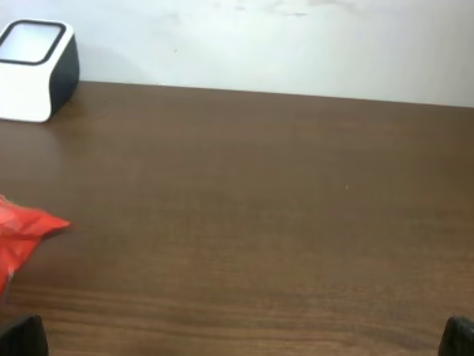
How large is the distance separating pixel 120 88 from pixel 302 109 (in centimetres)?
26.4

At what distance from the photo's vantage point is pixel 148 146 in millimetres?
469

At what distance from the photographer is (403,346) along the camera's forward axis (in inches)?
10.83

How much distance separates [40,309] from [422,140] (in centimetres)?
47.3

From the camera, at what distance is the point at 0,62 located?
1.574 feet

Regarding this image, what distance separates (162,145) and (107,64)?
20.9cm

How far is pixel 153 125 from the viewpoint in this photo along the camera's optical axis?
0.51 meters

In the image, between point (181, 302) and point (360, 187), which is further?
point (360, 187)

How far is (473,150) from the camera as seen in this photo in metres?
0.52

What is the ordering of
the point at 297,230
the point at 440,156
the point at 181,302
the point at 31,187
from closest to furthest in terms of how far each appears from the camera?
the point at 181,302 → the point at 297,230 → the point at 31,187 → the point at 440,156

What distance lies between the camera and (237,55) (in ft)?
1.94

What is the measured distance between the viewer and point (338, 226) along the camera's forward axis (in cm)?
37.4

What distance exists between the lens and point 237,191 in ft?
1.34

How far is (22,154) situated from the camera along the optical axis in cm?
44.0

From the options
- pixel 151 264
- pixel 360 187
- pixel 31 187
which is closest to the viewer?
pixel 151 264

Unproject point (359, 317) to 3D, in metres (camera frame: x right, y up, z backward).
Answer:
(0.089, -0.101, -0.292)

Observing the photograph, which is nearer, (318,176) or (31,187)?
(31,187)

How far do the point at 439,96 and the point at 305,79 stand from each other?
20.6 cm

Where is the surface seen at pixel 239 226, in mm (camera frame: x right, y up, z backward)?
(2, -44, -365)

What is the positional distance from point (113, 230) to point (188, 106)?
0.848ft

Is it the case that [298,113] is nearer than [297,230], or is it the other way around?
[297,230]

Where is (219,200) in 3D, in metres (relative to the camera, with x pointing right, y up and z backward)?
(-0.017, -0.022, -0.395)

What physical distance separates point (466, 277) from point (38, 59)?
0.50 metres
